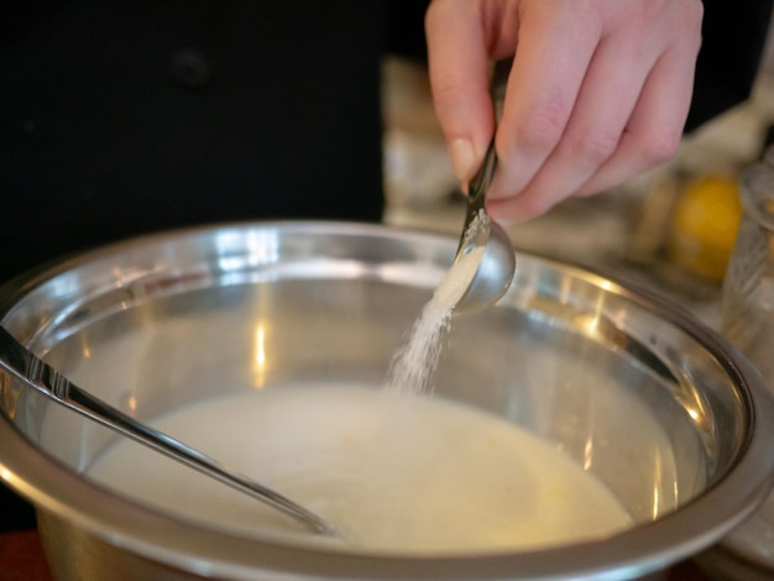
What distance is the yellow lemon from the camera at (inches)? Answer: roughly 28.7 in
